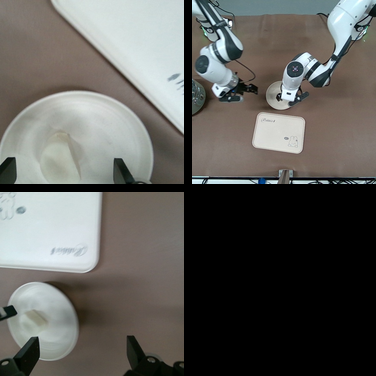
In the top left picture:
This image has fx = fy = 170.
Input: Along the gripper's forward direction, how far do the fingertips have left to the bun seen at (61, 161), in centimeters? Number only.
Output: 3.9
